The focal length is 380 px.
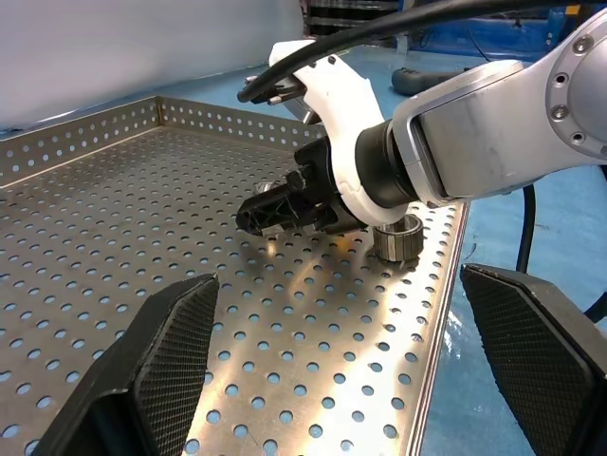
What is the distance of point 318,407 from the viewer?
193mm

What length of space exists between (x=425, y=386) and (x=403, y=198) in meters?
0.10

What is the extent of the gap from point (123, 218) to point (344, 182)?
214 millimetres

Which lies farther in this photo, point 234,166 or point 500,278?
point 234,166

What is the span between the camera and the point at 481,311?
9.7 cm

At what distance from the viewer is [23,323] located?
22.8cm

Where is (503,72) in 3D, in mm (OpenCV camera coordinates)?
(84, -66, 156)

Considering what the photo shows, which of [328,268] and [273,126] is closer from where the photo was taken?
[328,268]

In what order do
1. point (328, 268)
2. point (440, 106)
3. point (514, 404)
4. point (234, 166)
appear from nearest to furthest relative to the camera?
1. point (514, 404)
2. point (440, 106)
3. point (328, 268)
4. point (234, 166)

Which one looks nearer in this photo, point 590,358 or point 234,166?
point 590,358

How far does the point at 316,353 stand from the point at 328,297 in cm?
4.5

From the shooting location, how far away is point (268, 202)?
26.2 cm

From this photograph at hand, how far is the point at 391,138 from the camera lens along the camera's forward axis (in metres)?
0.20

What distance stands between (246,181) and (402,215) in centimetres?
20.0

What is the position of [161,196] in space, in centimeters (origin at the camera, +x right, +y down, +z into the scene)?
(-13.5, -3.3, 35.8)

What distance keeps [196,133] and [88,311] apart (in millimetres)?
306

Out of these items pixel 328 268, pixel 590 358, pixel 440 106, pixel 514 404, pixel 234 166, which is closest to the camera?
pixel 590 358

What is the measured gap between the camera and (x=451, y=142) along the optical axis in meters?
0.17

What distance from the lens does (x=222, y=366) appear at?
0.687ft

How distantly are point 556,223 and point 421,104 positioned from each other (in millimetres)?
279

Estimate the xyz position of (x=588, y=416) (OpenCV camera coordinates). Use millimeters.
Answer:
(48, 31, 63)

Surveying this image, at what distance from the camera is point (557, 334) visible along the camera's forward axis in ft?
0.21

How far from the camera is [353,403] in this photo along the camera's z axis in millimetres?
196
